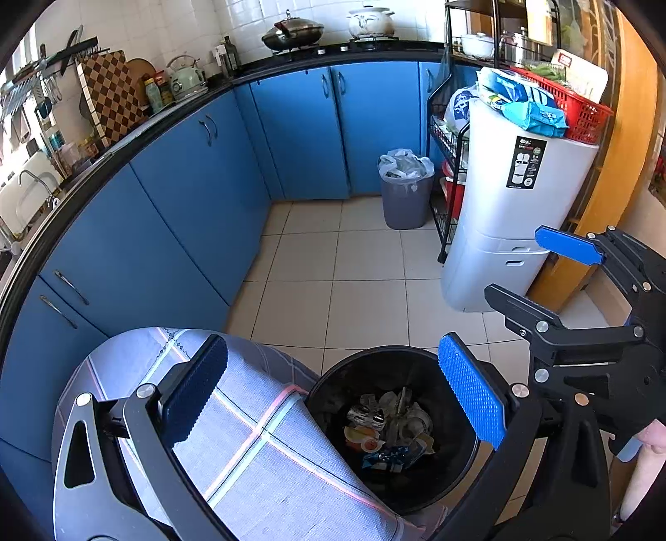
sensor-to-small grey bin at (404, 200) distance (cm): 105.9
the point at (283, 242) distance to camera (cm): 126.8
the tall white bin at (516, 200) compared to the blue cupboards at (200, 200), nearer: tall white bin
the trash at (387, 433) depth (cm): 41.1
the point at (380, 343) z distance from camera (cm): 86.3
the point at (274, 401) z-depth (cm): 22.1
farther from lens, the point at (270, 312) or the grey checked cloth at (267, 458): point at (270, 312)
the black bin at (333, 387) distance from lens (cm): 33.5
